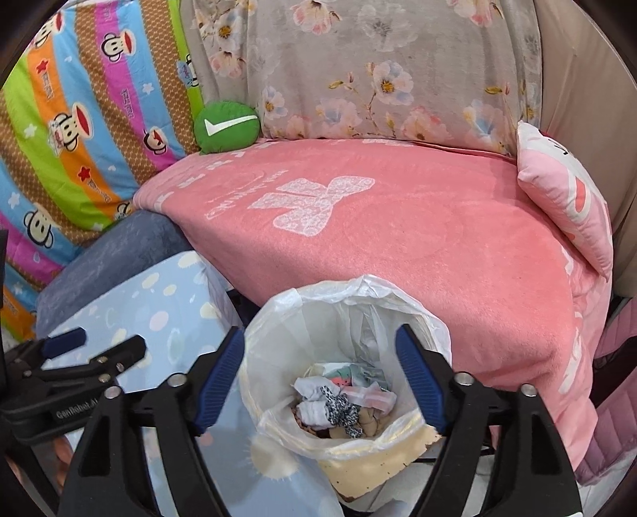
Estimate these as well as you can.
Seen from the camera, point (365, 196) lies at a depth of 20.3 inches.
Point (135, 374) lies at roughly 11.1 inches from the camera.
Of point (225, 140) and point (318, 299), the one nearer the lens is point (318, 299).
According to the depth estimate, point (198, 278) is 17.7 inches from the camera.
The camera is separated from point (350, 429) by 12.8 inches.
